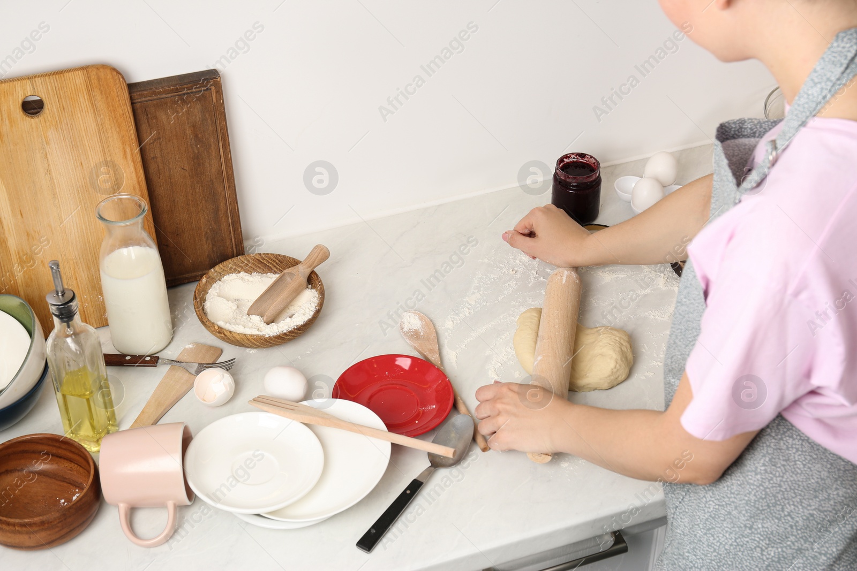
<question>Guess how far the metal fork @ 165,361 is from the lens. No need to be exact.</question>
<answer>It's 1.3m away.</answer>
<question>Guess how far the oil bottle with spout @ 78,371 is from the lens. No need to be exact.</question>
<answer>It's 1.2m away.</answer>
<question>Guess how far the wooden spoon @ 340,424 is from the lens. No need to be exact.</question>
<answer>It's 1.2m away.</answer>
